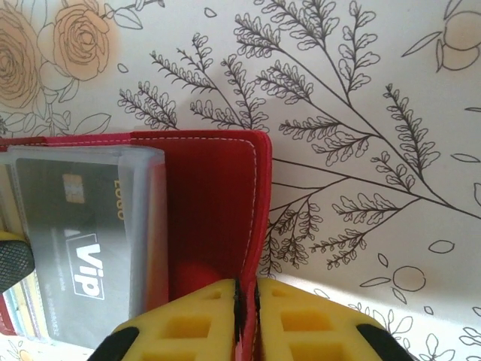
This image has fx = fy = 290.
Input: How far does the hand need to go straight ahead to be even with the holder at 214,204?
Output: 1.9 cm
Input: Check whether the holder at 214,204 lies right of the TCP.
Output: nope
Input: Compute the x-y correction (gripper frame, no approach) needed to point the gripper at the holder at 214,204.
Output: left: 1.1 cm, up: 2.1 cm
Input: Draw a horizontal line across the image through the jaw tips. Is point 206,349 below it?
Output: yep
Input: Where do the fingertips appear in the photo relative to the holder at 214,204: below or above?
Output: below
